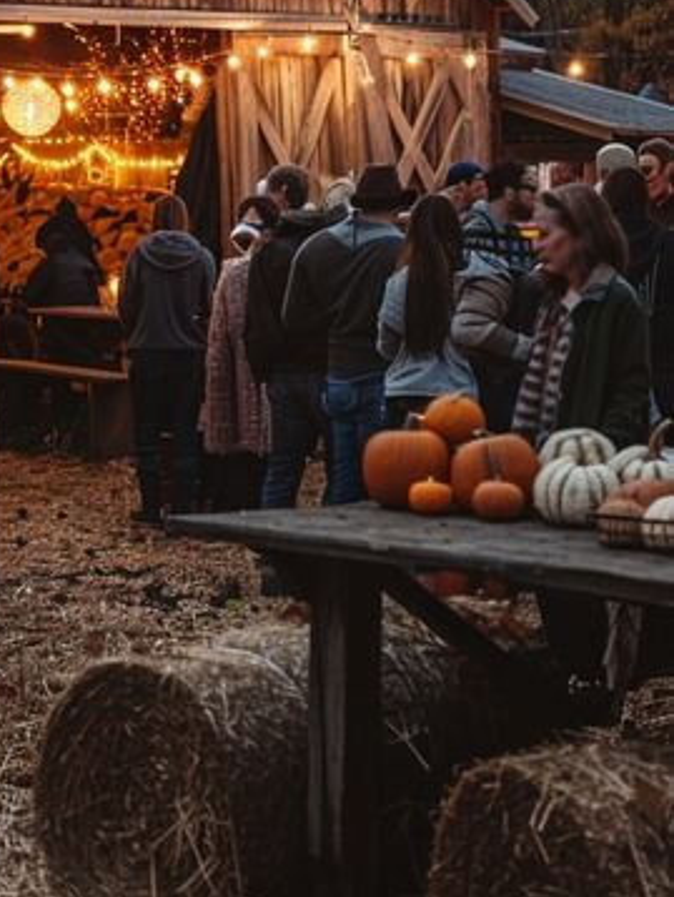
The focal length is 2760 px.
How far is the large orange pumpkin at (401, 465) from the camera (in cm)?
725.0
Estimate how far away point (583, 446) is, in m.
7.098
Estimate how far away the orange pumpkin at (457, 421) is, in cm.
742.6
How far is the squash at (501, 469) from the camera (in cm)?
706.2
